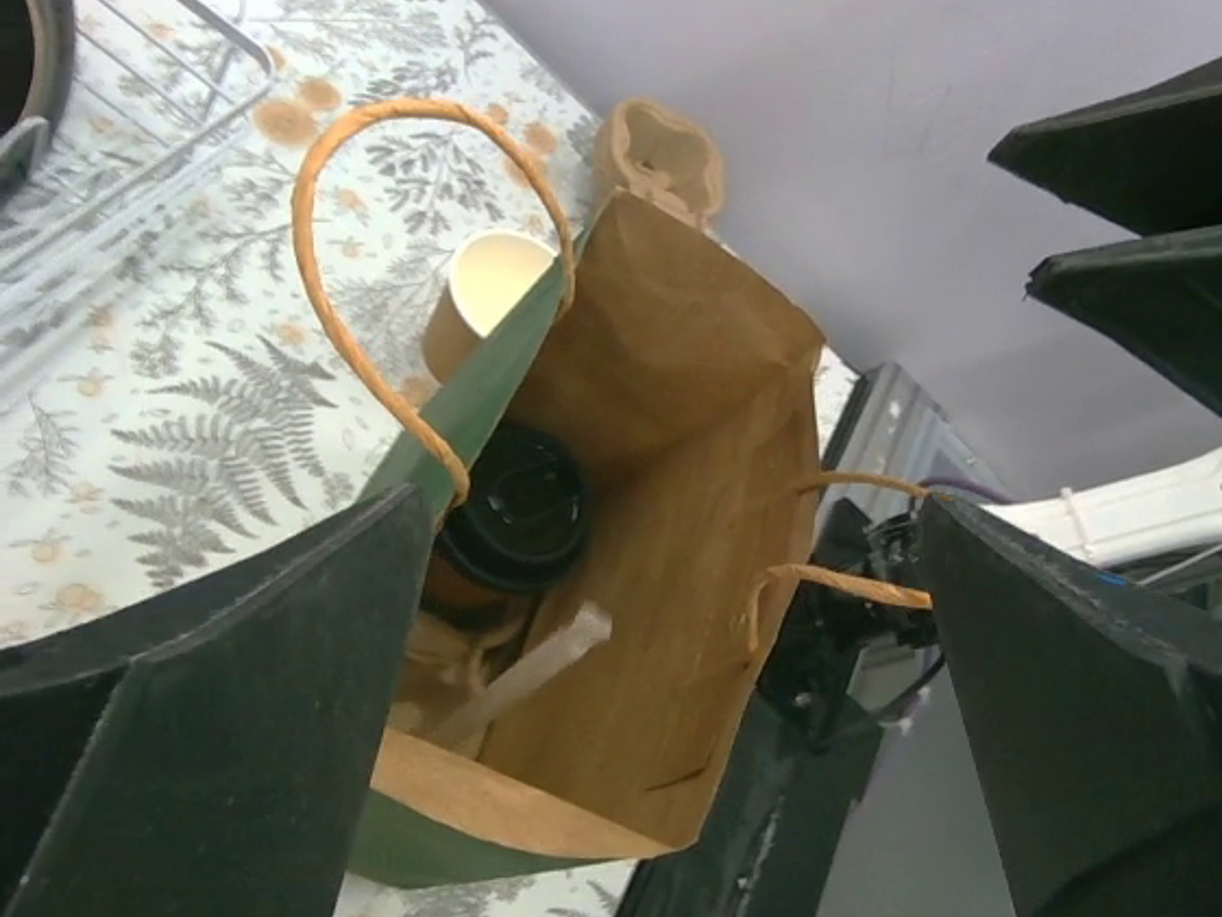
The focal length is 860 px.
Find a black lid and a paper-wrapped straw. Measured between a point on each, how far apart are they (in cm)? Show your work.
Black lid: pixel (512, 506), depth ≈ 41.4 cm
Paper-wrapped straw: pixel (523, 669), depth ≈ 42.0 cm
Gap across the image ≈ 8.1 cm
Depth gap = 42.0 − 41.4 = 0.6 cm
Straight-line distance = √(gap across the image² + depth gap²) = √(8.1² + 0.6²) = 8.1 cm
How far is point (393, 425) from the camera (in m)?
0.525
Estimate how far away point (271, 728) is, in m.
0.095
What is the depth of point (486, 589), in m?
0.403
